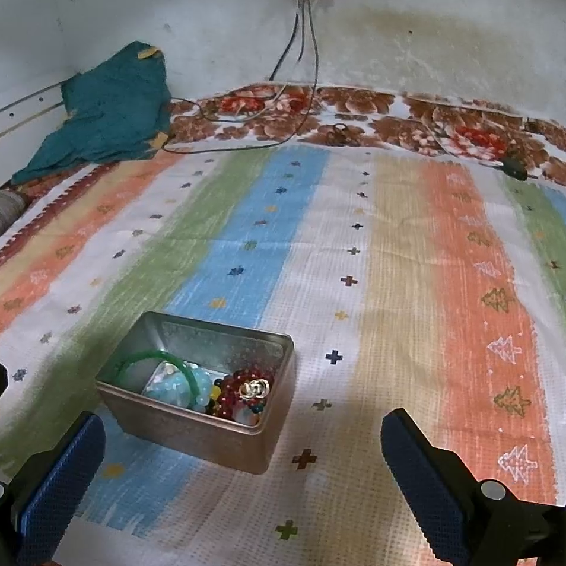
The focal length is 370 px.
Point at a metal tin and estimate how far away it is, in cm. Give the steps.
Position in the image: (215, 345)
Edges: (173, 448), (216, 322)
Size in the image = √((216 − 173)² + (448 − 322)²) = 133 px
True size ≈ 11.2 cm
Depth = focal length × true size / size in the image = 370 × 11.2 / 133 = 31.2 cm
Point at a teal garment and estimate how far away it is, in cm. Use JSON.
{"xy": [116, 104], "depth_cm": 90.3}
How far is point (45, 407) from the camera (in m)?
0.324
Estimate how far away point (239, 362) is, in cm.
32.8
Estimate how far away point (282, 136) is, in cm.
81.8
